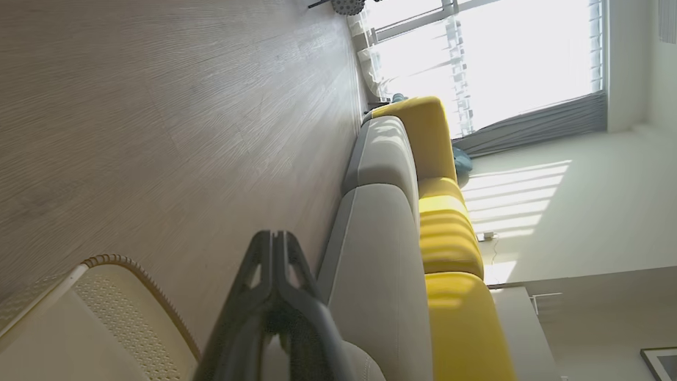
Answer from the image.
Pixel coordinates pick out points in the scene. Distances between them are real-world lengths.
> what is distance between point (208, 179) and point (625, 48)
Roughly 4.28 m
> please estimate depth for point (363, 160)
Roughly 2.15 m
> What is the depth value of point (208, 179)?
Roughly 0.84 m
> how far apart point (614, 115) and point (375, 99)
Roughly 2.34 m
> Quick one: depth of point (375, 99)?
Roughly 3.89 m
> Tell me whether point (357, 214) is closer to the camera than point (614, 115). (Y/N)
Y
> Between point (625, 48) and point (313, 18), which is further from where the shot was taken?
Point (625, 48)
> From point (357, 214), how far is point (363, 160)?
Roughly 0.58 m
